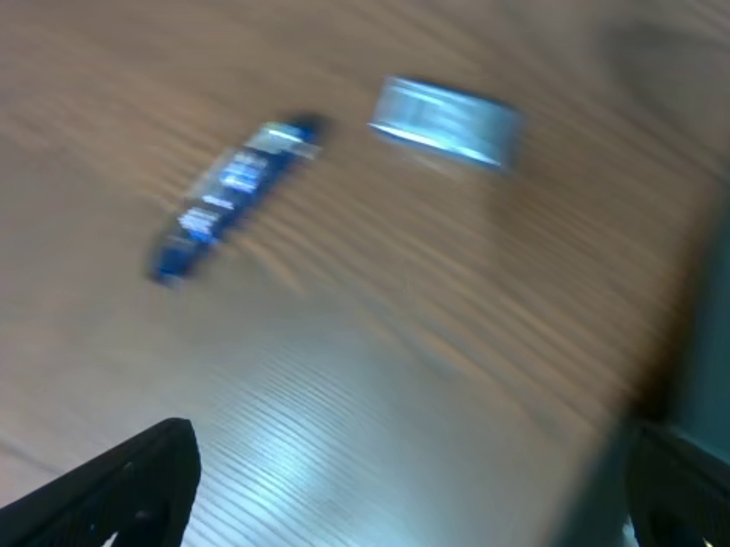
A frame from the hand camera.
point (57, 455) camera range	346 millimetres
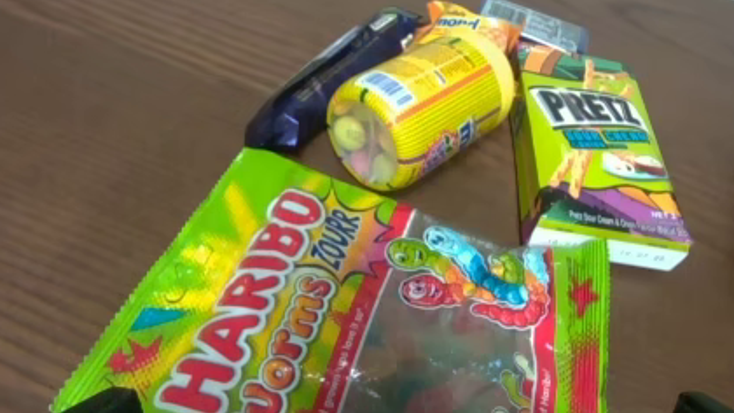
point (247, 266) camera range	233 millimetres
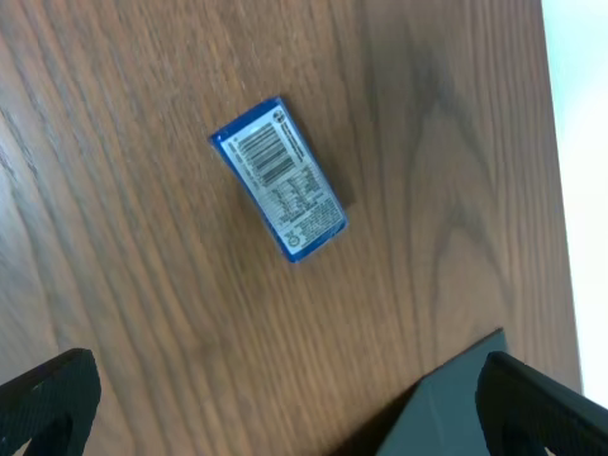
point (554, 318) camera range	347 millimetres
